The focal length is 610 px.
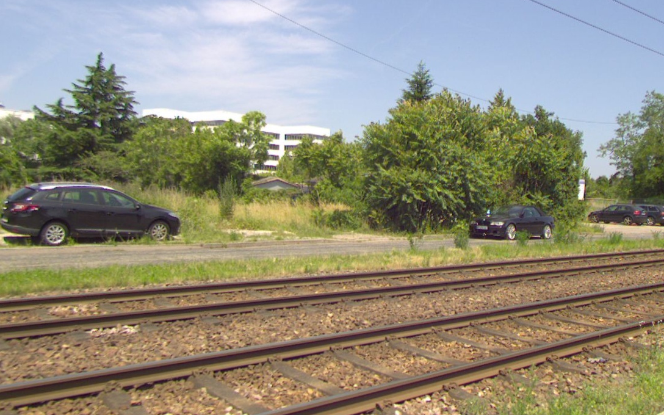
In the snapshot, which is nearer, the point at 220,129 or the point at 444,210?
the point at 444,210

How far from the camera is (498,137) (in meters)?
27.0

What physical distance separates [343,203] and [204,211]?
5.53m

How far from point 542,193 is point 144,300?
79.9ft

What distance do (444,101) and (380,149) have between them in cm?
413

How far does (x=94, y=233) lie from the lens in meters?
16.1

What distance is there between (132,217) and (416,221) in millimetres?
10934

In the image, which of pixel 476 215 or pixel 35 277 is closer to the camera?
pixel 35 277

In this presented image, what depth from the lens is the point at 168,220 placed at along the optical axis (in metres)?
17.6

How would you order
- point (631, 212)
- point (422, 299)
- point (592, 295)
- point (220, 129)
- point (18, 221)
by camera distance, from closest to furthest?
point (422, 299), point (592, 295), point (18, 221), point (631, 212), point (220, 129)

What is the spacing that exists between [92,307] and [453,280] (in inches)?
217

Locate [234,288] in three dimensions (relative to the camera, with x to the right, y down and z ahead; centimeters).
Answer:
(-146, 118, 925)

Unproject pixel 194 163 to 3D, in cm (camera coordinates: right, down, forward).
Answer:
(-1372, -423, 6219)

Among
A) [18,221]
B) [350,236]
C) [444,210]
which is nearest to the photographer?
[18,221]

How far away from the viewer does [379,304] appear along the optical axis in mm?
8029

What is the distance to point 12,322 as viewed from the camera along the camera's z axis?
20.0ft

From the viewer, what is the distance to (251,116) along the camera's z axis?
185 feet

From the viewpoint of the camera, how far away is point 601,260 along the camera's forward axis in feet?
50.8

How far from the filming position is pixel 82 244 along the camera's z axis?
52.0 ft

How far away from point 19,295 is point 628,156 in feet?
258

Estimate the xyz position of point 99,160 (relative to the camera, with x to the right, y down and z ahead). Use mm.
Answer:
(-28541, -5547, 76910)

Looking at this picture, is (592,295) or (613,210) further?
(613,210)

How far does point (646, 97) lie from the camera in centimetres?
6851
